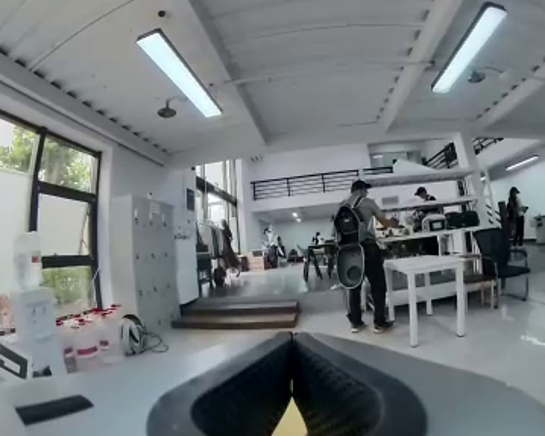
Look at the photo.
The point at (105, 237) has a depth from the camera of 280 centimeters.
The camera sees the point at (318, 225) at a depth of 564 centimeters.
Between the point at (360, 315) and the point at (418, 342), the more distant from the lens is the point at (360, 315).
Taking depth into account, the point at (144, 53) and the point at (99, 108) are 124 centimeters apart.
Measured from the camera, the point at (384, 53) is 196 centimeters away.
